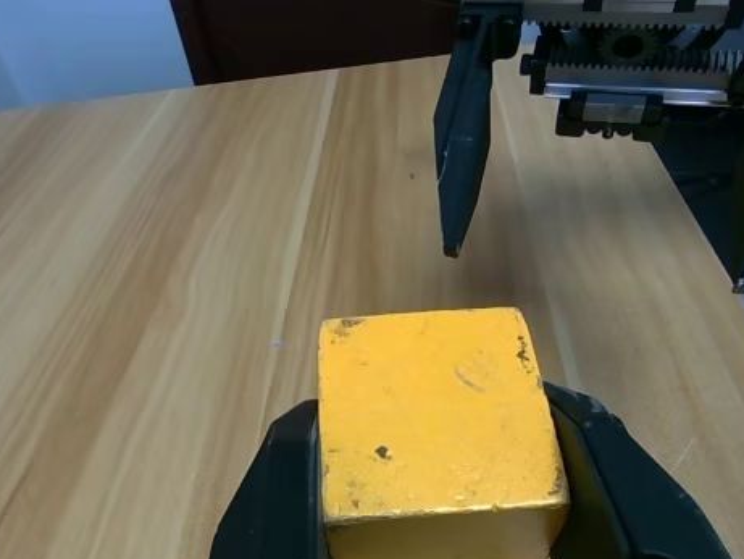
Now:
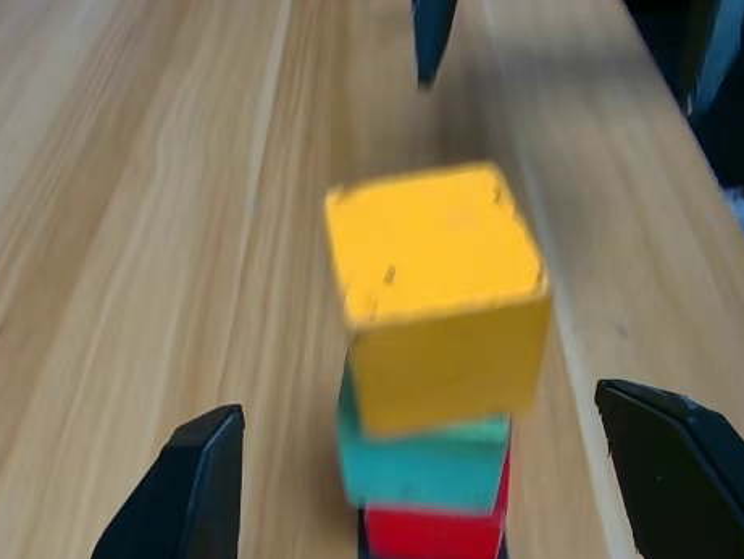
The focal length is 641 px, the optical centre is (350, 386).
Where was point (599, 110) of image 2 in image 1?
[627, 244]
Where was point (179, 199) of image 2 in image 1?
[207, 338]
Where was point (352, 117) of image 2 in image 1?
[379, 253]
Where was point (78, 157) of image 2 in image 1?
[113, 295]
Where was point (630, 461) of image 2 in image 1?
on the gripper
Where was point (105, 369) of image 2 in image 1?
[123, 520]
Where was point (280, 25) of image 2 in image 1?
[311, 162]
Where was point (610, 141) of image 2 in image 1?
[640, 276]
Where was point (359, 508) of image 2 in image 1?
out of view
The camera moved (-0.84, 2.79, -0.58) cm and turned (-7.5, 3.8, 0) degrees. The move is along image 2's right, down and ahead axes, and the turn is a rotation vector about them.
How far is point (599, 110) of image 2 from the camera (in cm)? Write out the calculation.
In image 1: (627, 244)
Lens distortion: small
Corrected for the turn = (627, 244) rotated by (7.5, -3.8, 0) degrees = (587, 158)
Disparity in y = 158 − 110 = 48 px
Pixels from centre = 158 − 386 = -228 px
Depth = (focal length × move down − pixels from centre × move ahead) ÷ disparity = (641 × 2.79 − (-228) × (-0.58)) ÷ 48 = (1788.39 − 132.24) ÷ 48 = 1656.15 ÷ 48 = 34.5 cm
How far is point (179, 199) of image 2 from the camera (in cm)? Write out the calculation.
In image 1: (207, 338)
Lens distortion: small
Corrected for the turn = (207, 338) rotated by (7.5, -3.8, 0) degrees = (158, 251)
Disparity in y = 251 − 199 = 52 px
Pixels from centre = 251 − 386 = -135 px
Depth = (focal length × move down − pixels from centre × move ahead) ÷ disparity = (641 × 2.79 − (-135) × (-0.58)) ÷ 52 = (1788.39 − 78.3) ÷ 52 = 1710.09 ÷ 52 = 32.9 cm
